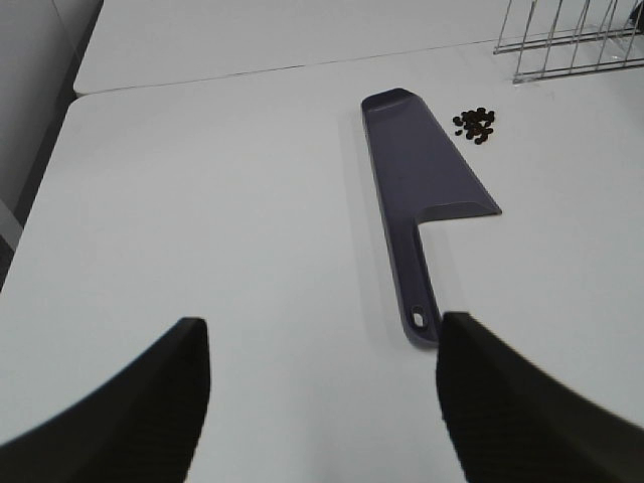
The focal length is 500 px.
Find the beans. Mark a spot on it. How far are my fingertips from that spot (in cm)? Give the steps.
Where the fingertips would meet: pixel (319, 350), depth ≈ 12.1 cm
Beans: pixel (475, 123), depth ≈ 57.2 cm
Forward = object depth - fingertip depth = 57.2 - 12.1 = 45.1 cm
Right of the fingertips ≈ 17.8 cm
Down from the fingertips ≈ -14.2 cm
Distance = √(forward² + right² + down²) = √(45.1² + 17.8² + (-14.2)²) = 50.5 cm
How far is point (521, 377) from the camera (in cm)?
8.7
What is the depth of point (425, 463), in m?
0.330
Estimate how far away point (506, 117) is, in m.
0.576
